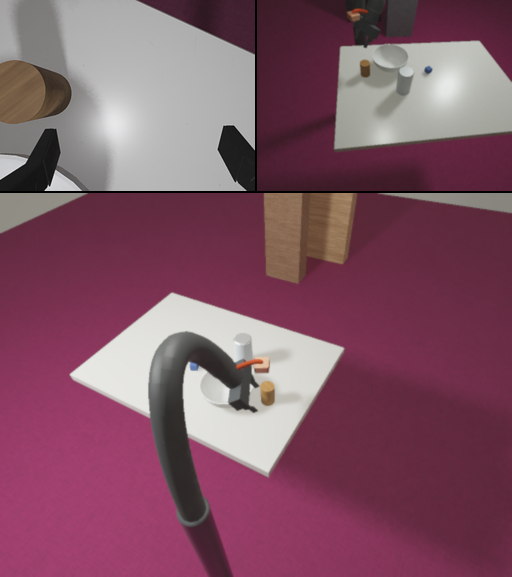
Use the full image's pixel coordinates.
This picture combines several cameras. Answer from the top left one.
The cylinder at (24, 92) lies ahead of the gripper tips, along the gripper axis, by 54 millimeters.
The left/right gap between the gripper fingers and the cylinder at (24, 92) measures 81 millimeters left.
